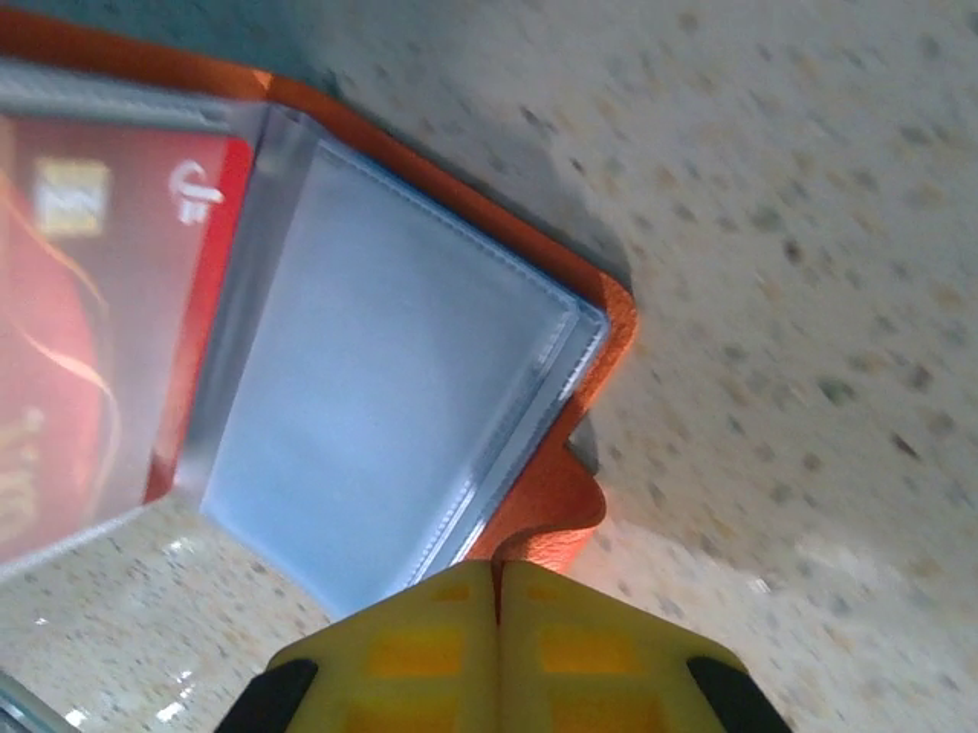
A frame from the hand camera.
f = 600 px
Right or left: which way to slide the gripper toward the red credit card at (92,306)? left
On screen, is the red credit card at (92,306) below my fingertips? no
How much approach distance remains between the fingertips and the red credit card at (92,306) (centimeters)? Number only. 2.3
